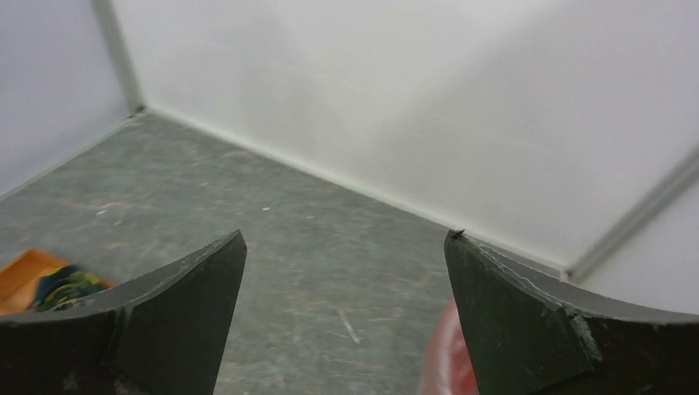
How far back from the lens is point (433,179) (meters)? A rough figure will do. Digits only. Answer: 0.77
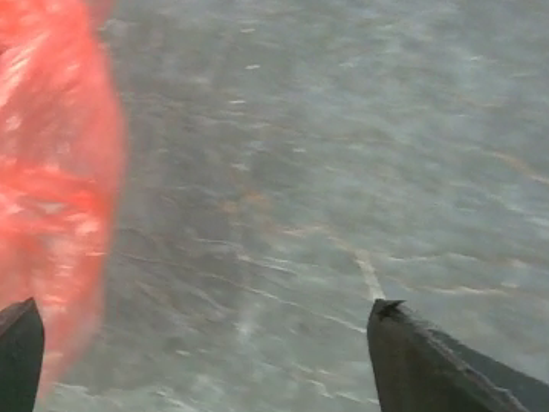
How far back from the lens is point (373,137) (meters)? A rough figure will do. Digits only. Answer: 0.44
